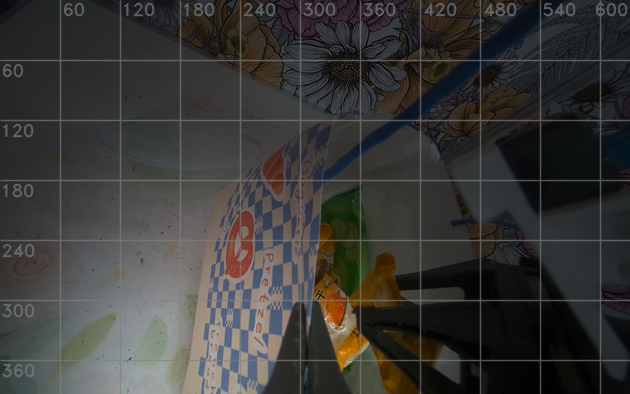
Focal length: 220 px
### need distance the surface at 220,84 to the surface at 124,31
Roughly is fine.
20 cm

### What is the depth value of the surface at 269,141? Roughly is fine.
51 cm

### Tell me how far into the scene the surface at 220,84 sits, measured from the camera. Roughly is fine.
51 cm

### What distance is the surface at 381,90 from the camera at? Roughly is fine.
66 cm

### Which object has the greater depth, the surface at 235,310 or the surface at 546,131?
the surface at 235,310

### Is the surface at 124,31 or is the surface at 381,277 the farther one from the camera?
the surface at 124,31

